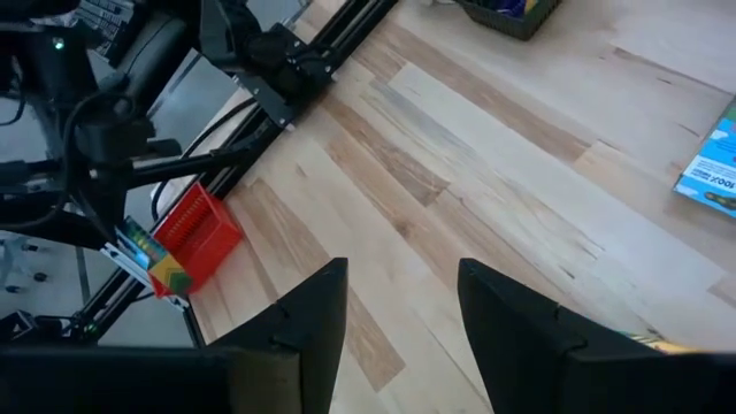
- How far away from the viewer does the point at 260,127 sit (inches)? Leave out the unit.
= 24.0
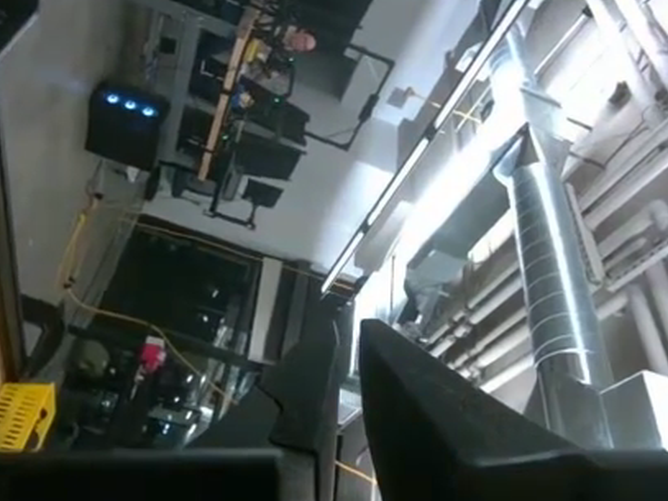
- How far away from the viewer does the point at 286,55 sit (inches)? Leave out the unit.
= 126.6
